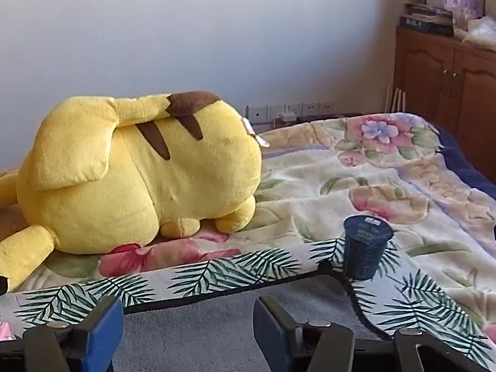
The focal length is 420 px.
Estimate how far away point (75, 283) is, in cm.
54.3
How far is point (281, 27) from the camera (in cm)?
155.5
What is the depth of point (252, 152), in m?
0.642
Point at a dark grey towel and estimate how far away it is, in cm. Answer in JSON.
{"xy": [185, 362], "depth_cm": 40.0}
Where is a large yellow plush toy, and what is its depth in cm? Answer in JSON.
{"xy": [110, 173], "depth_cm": 58.0}
